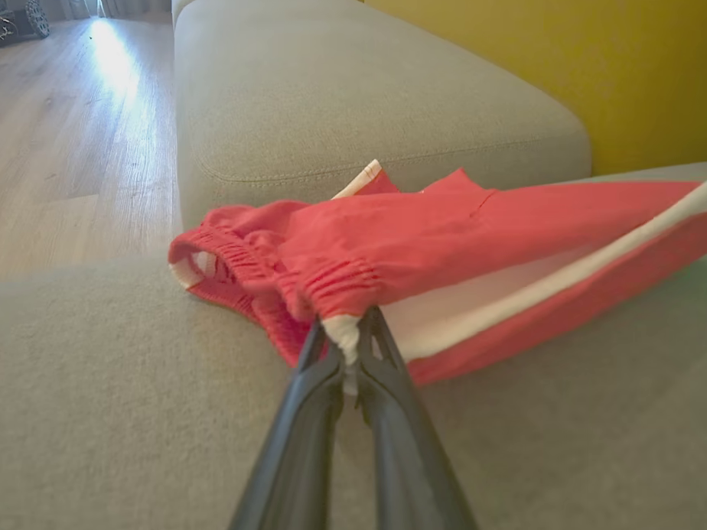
### Along the viewing direction, how far away is the spot at (266, 126)? Tell me briefly.
Roughly 43.6 cm.

### Depth to the wood floor at (11, 157), please. Tell me briefly.
The depth is 109.4 cm.

### Do you think the spot at (201, 53) or the yellow backrest at (623, 58) is closer to the camera? Tell me briefly.
The yellow backrest at (623, 58) is in front.

### Determine the distance from the yellow backrest at (623, 58) to the spot at (192, 375). Tell me briefly.
64.7 cm

### the depth at the spot at (192, 375)? Tell me briefly.
Roughly 17.4 cm.

### Tell me if the spot at (687, 419) is beyond 9 cm from the camera. (Y/N)
Y.

### what depth is the spot at (381, 155) at
Tell me briefly.
Around 43.1 cm.

